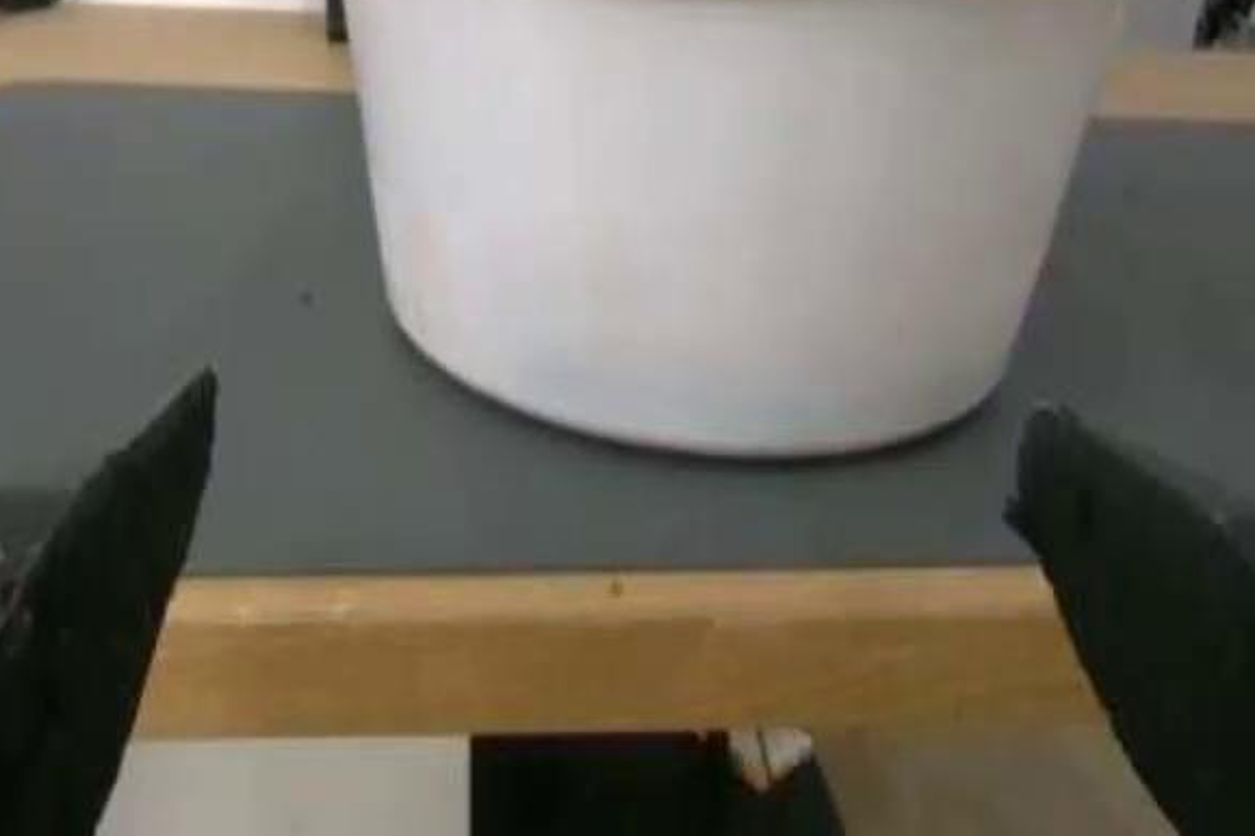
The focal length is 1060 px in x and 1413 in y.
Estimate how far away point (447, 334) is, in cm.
28.3
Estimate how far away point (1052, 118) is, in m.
0.257
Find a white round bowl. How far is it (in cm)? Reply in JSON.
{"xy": [727, 154], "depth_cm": 23.7}
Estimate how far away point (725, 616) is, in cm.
22.5
